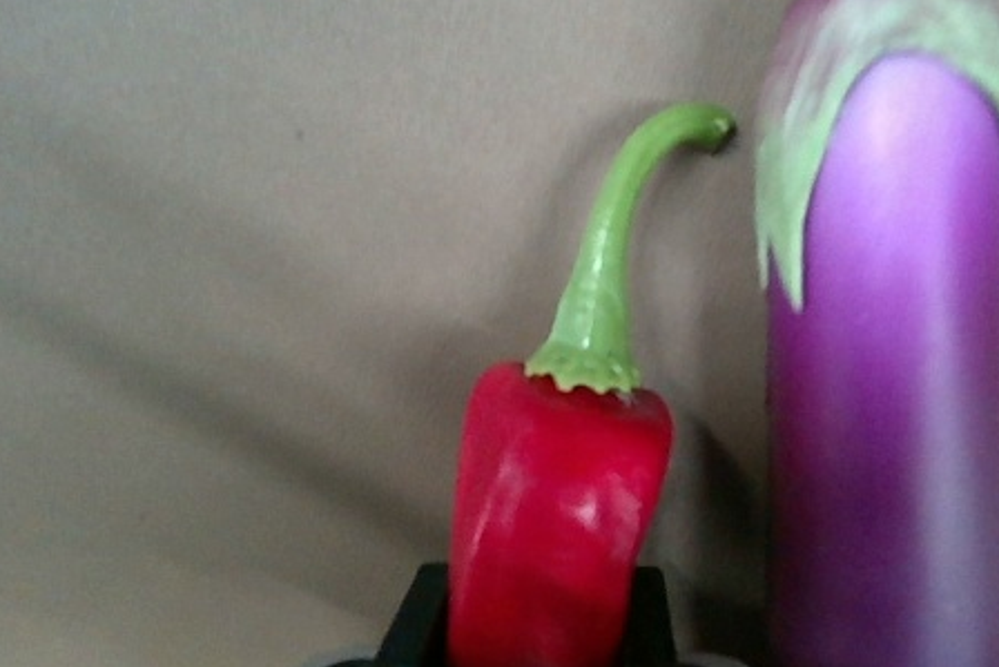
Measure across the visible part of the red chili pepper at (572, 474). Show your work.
True size ≈ 3.0 cm
Endpoints: (459, 457), (660, 488)
Size in pixels = sqrt((660 - 459)^2 + (488 - 457)^2) = 203 px
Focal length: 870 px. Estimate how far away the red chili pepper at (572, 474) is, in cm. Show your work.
Depth = focal length * true size / size in pixels = 870 * 3.0 / 203 = 12.9 cm
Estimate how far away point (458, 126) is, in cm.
14.7
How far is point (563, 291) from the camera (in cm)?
15.2
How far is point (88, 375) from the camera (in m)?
0.16
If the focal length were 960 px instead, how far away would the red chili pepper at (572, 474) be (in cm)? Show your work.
Depth = focal length * true size / size in pixels = 960 * 3.0 / 203 = 14.2 cm
